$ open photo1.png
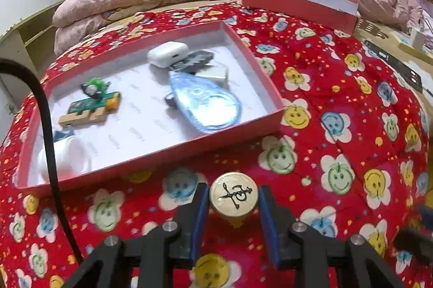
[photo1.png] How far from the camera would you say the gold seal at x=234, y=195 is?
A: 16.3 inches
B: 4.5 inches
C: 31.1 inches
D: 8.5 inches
B
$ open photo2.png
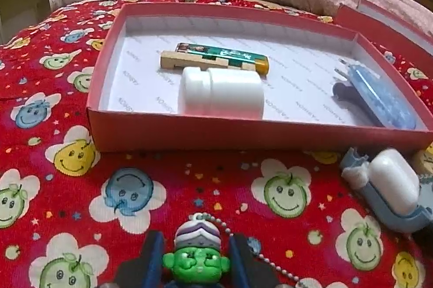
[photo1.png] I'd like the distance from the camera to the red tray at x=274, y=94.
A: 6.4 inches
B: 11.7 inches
A
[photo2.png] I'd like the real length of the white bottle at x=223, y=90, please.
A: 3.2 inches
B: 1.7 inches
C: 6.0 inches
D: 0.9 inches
B
